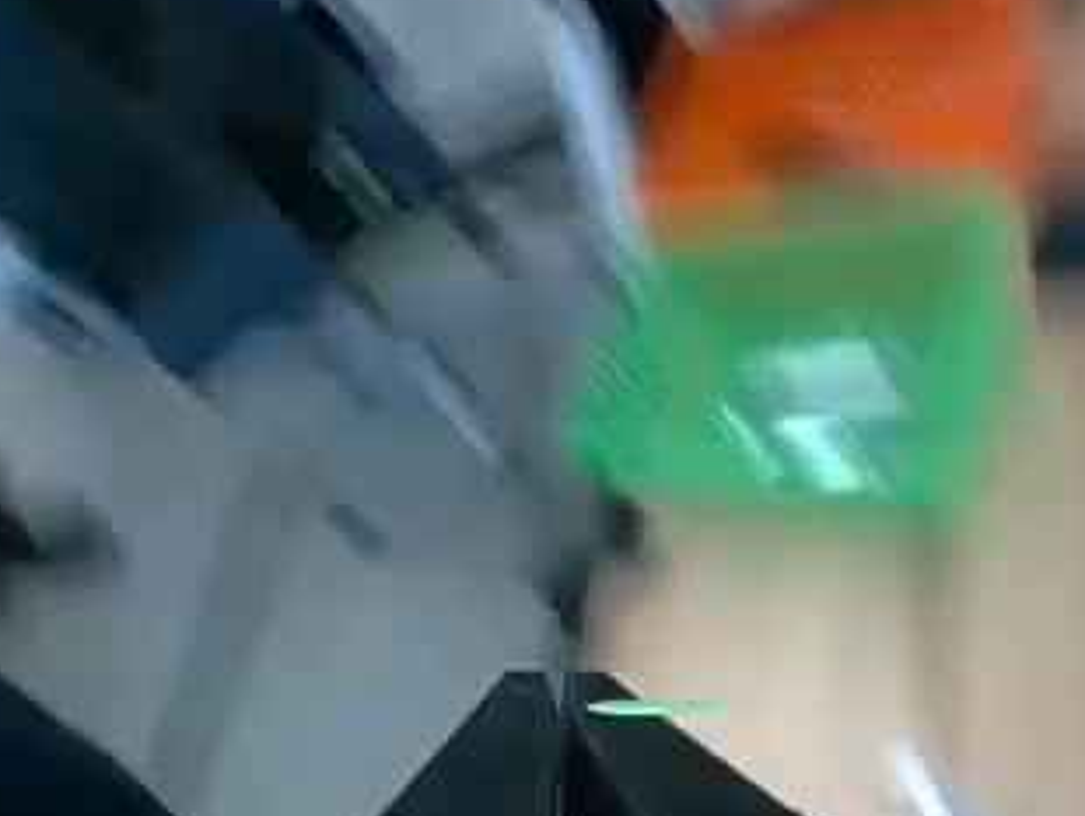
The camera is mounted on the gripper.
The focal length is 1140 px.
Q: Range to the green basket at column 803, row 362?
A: 462 millimetres
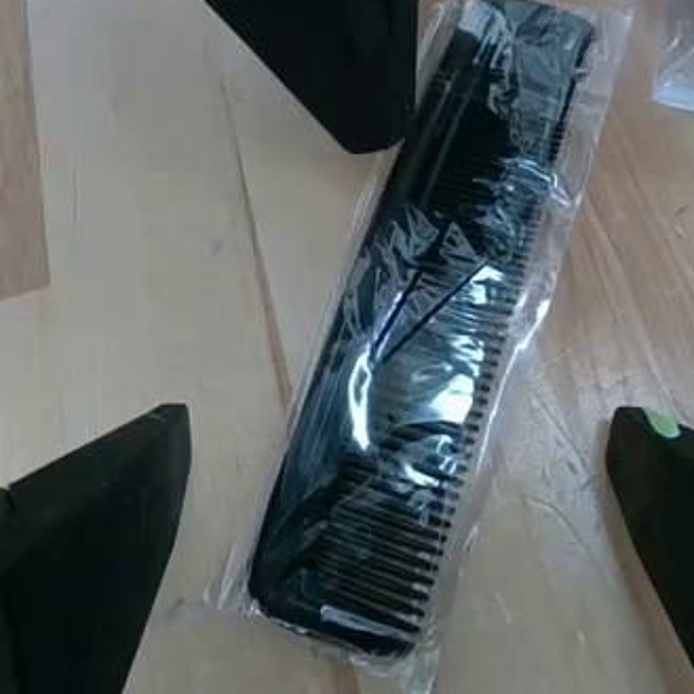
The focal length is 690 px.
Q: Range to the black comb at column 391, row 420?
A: 117 millimetres
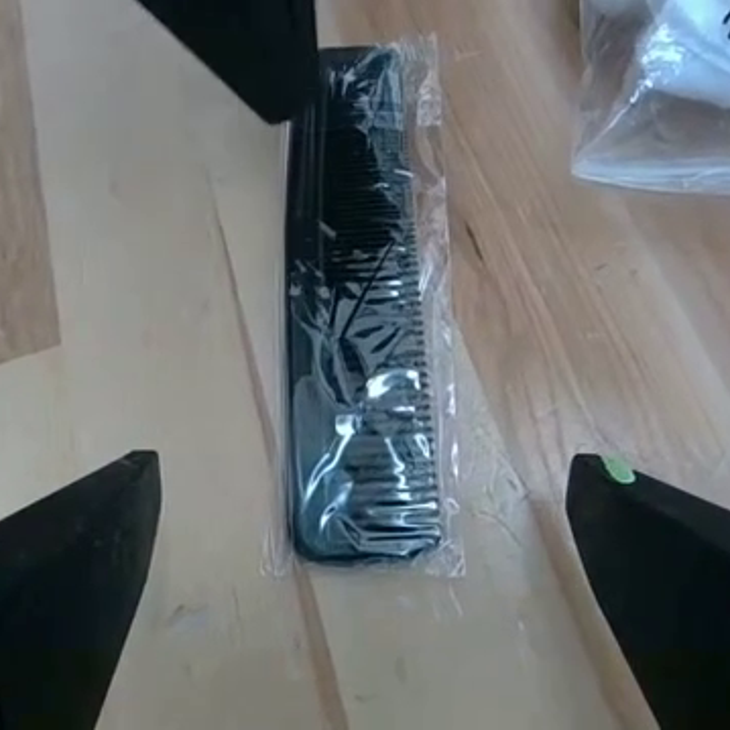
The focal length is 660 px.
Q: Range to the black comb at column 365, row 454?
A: 132 millimetres
